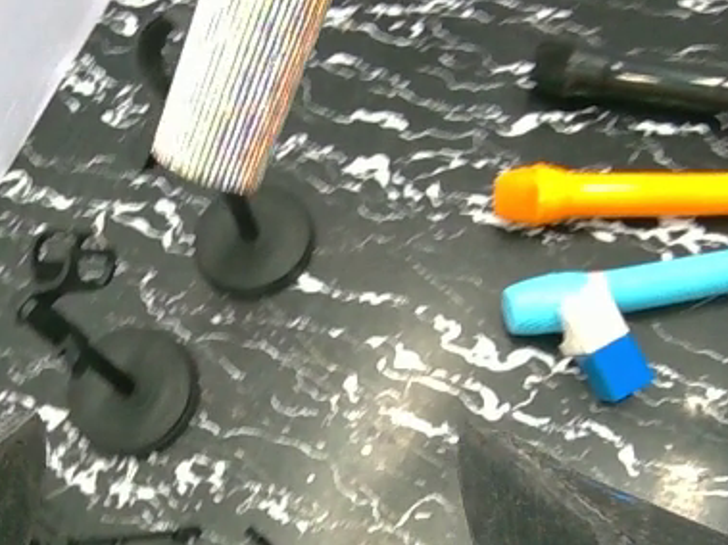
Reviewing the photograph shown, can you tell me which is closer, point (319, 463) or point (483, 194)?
point (319, 463)

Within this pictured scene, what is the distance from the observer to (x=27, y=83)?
2.454 feet

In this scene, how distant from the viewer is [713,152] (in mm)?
680

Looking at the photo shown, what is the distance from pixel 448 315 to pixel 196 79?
1.397 feet

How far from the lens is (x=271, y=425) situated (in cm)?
59.9

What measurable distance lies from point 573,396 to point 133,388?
348mm

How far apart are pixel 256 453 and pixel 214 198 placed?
248 mm

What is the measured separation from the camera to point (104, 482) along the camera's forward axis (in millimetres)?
585

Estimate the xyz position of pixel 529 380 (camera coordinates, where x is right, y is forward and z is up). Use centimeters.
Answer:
(12.7, 60.1, -8.5)

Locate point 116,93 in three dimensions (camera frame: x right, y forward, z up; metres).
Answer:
(-0.257, 0.771, 0.187)

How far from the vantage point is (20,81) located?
736 mm

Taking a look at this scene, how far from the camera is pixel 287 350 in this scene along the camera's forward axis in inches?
24.71

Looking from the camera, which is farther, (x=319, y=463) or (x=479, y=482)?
(x=319, y=463)

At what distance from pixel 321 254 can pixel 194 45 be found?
1.432 feet

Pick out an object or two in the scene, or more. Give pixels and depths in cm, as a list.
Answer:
- blue microphone (696, 281): 59.7 cm

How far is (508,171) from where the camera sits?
689 millimetres

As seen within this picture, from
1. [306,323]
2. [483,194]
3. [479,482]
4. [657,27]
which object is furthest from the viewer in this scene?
[657,27]

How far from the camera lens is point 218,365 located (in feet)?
2.052
